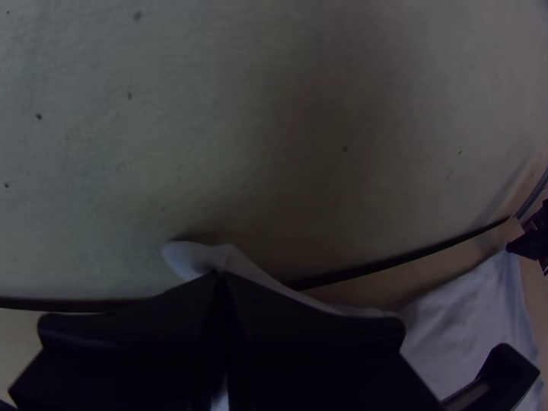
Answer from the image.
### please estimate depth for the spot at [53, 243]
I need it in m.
Around 0.128 meters

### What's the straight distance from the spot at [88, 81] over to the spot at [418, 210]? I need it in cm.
Around 28.1 centimeters

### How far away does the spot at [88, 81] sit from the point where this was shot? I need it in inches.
Around 3.0 inches

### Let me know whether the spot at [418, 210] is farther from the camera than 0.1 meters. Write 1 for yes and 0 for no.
1

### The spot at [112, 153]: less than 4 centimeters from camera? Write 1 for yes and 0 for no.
0

